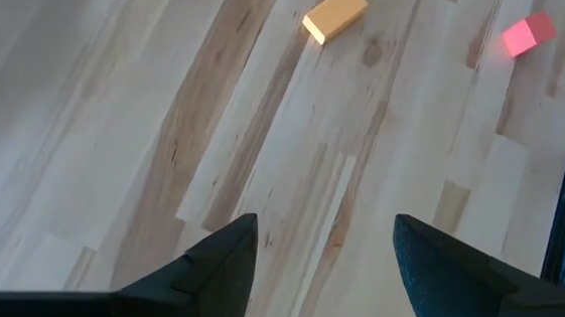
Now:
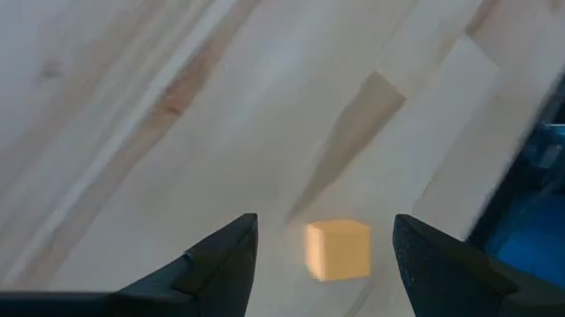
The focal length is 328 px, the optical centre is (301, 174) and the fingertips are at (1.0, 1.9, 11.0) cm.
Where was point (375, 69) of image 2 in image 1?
[446, 179]
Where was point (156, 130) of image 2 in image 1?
[331, 259]
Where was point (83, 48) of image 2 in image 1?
[281, 221]
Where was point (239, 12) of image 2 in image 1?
[357, 171]
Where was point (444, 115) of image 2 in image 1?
[499, 193]
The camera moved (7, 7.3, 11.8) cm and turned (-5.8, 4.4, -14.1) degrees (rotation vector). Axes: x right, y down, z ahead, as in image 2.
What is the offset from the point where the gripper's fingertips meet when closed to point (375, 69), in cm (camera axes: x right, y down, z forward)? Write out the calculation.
Same point in image 1: (446, 179)
Lens distortion: small
With the camera's turn undone = (446, 179) rotated by (5.8, -4.4, 14.1) degrees = (415, 178)
Disparity in y = 178 - 69 = 109 px
Pixels from centre = 178 - 174 = 4 px
Depth = (focal length × move down - pixels from centre × move ahead) / disparity = (328 × 7.3 - 4 × 11.8) / 109 = (2394.4 - 47.2) / 109 = 2347.2 / 109 = 21.5 cm
Right of the camera = (x - centre x) × depth / focal length = (375 - 301) × 21.5 / 328 = 4.9 cm
Down from the camera = (y - centre y) × depth / focal length = (69 - 174) × 21.5 / 328 = -6.9 cm
From the fingertips = (right, down, depth) - fingertips = (4.9, -6.9, 21.5) - (1.0, 1.9, 11.0) = (3.9, -8.8, 10.5) cm
Would closing now pinch that exact spot? no
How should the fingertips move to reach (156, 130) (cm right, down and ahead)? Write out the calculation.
Same point in image 1: (331, 259)
Lens distortion: small
With the camera's turn undone = (331, 259) rotated by (5.8, -4.4, 14.1) degrees = (289, 226)
Disparity in x = 289 - 156 = 133 px
Pixels from centre = 289 - 301 = -12 px
Depth = (focal length × move right - pixels from centre × move ahead) / disparity = (328 × 7 - (-12) × 11.8) / 133 = (2296 - (-141.6)) / 133 = 2437.6 / 133 = 18.3 cm
Right of the camera = (x - centre x) × depth / focal length = (156 - 301) × 18.3 / 328 = -8.1 cm
Down from the camera = (y - centre y) × depth / focal length = (130 - 174) × 18.3 / 328 = -2.5 cm
From the fingertips = (right, down, depth) - fingertips = (-8.1, -2.5, 18.3) - (1.0, 1.9, 11.0) = (-9.1, -4.4, 7.3) cm
Would closing now pinch that exact spot? no
